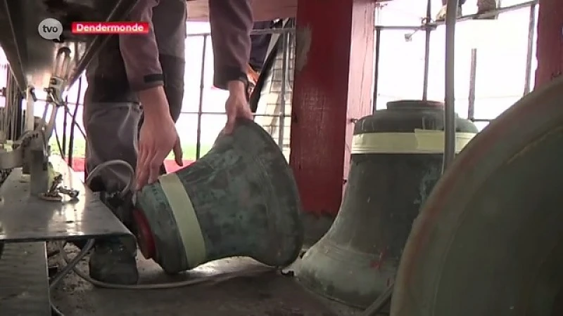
Camera distance of the bell in background at 380,200 in m? Digits only. Answer: 1.89
Compare the depth of the spot at pixel 379,207 and the spot at pixel 545,198. Which is farther? Answer: spot at pixel 379,207
What is the true 3D distance from the black work boot at 113,262 to the bell in background at 380,200 in m? Digits only. Answer: 0.58
Of the two, the spot at pixel 172,52 and the black work boot, which one is farther back? Answer: spot at pixel 172,52
Can you tell how far the spot at pixel 220,192 is from the camera in m? Digits only. Answer: 1.93
Please determine how far apart the spot at pixel 172,52 and the spot at pixel 379,207 are. Answer in m. Digits only. Answer: 1.07
